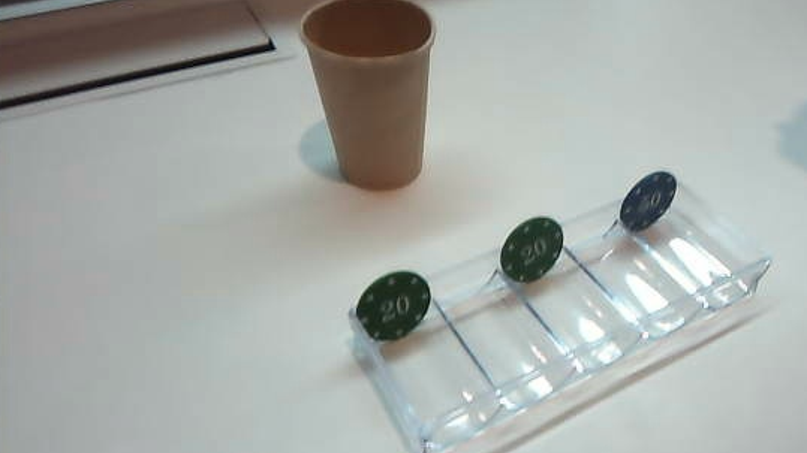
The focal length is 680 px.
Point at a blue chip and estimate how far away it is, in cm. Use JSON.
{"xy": [650, 199], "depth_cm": 39.0}
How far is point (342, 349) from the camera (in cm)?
33.4
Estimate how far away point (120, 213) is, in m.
0.396
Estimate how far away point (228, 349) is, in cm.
33.2
